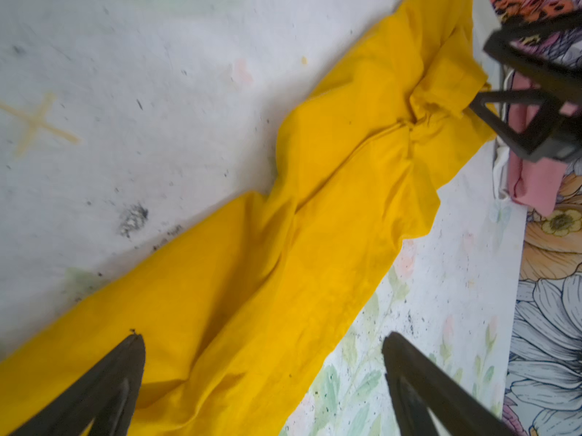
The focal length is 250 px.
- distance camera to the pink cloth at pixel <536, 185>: 416 millimetres
